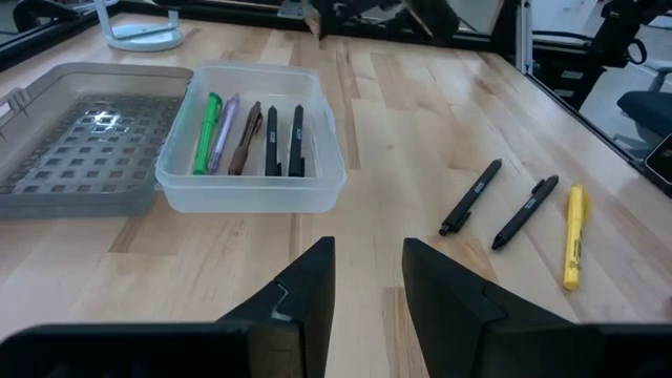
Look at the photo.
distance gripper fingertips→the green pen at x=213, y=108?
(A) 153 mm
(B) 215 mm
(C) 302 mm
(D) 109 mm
(C)
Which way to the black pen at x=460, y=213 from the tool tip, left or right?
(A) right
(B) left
(A)
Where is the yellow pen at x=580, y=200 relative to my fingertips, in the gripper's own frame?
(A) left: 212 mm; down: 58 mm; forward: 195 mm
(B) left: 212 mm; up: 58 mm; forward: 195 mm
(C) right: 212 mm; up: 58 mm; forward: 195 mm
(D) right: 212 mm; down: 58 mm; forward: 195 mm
(D)
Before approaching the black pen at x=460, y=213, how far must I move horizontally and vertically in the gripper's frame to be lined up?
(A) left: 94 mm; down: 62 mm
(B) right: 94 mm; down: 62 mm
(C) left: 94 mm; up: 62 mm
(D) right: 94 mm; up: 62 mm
(B)
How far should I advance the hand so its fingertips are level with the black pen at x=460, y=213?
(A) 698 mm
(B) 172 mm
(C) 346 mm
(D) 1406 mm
(B)
